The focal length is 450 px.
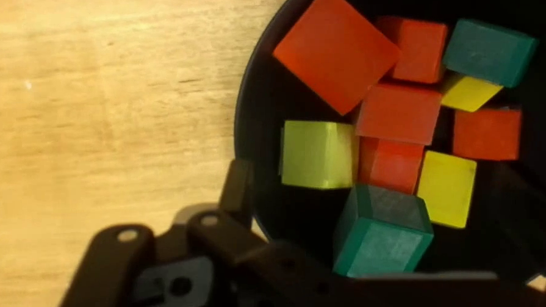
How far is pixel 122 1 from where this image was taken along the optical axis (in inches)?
9.80

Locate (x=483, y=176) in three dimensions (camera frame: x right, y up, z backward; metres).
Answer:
(0.120, -0.013, -0.250)

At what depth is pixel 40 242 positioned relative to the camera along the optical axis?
29.1 cm

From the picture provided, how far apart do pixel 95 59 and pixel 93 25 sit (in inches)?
0.73

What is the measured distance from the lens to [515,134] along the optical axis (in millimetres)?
223

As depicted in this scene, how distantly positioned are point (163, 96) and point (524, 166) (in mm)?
191

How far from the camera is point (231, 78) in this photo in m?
0.256

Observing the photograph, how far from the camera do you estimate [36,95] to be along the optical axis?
266 mm

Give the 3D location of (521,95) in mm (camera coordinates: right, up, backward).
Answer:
(131, 31, -229)

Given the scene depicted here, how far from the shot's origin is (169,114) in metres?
0.264

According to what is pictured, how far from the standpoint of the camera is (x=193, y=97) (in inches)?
10.26

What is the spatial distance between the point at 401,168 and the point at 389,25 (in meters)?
0.072

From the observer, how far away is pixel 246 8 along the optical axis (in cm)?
24.6

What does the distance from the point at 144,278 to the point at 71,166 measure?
19.8 cm

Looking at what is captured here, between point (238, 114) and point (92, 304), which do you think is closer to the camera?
point (92, 304)

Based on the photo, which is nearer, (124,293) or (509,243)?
(124,293)

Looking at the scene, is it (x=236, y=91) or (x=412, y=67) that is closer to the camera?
(x=412, y=67)

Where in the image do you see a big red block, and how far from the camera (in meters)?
(337, 51), 0.204 meters

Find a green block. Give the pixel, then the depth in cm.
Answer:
(488, 51), 20.0 cm
